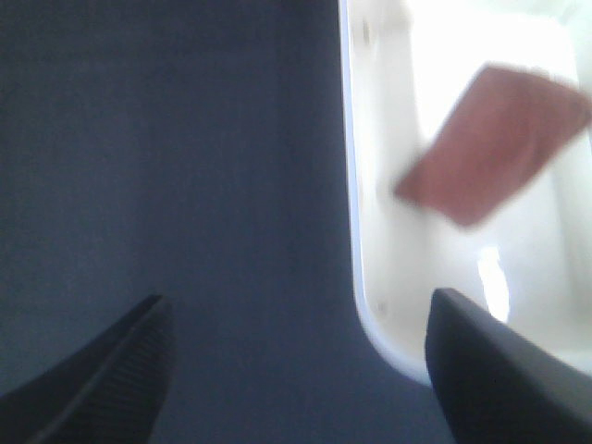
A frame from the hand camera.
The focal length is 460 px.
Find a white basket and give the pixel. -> column 370, row 231
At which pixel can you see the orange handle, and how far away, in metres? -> I don't see any orange handle in this image.
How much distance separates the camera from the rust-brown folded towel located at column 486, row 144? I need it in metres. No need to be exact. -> 0.44 m
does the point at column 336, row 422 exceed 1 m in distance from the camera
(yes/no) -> No
